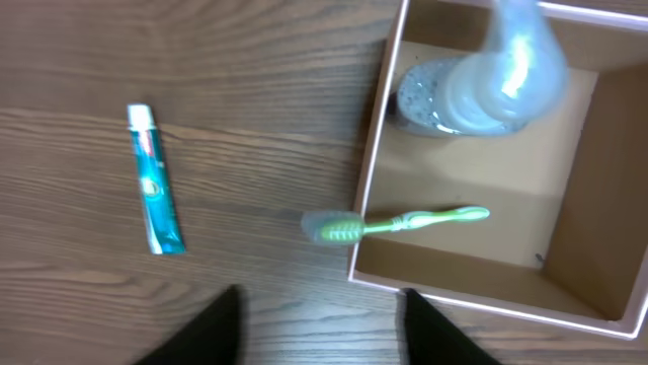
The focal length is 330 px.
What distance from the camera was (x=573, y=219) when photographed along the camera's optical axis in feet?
0.930

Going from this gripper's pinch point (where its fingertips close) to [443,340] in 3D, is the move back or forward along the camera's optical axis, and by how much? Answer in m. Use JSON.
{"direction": "back", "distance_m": 0.031}

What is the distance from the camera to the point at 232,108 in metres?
0.310

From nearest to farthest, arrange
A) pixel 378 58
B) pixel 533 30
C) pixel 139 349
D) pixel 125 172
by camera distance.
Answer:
pixel 533 30 → pixel 378 58 → pixel 125 172 → pixel 139 349

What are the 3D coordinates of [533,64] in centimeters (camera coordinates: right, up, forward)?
(8.2, 4.7, 12.8)

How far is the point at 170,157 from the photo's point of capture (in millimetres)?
321

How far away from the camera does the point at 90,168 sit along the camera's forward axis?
0.329 meters

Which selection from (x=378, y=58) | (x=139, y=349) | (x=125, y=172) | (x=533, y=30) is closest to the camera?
(x=533, y=30)

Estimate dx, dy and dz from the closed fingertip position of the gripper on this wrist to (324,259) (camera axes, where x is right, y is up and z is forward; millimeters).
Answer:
(0, -40, 228)

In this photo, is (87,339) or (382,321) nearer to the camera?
(382,321)

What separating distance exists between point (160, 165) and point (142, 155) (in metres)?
0.018

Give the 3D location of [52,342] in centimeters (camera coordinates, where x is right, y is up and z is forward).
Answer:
(-30.4, -17.6, 36.2)

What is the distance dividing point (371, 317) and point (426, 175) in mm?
151

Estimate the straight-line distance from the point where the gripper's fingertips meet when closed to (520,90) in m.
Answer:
0.113

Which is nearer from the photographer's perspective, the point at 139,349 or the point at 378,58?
the point at 378,58

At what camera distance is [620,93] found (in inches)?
9.85

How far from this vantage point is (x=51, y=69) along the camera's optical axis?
31.9 cm

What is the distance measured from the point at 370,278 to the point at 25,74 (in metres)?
0.381

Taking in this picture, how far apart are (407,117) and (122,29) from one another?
0.284 meters

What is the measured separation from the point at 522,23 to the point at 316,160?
0.679 ft

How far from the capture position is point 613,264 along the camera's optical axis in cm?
23.4

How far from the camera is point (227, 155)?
0.316 meters

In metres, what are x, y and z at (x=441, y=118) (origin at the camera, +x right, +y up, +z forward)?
(0.066, 0.037, 0.187)

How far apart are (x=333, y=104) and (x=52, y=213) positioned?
31.3cm

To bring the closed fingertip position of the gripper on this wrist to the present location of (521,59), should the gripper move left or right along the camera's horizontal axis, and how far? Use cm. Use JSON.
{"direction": "right", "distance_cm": 7.8}

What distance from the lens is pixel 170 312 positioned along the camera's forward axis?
345 mm
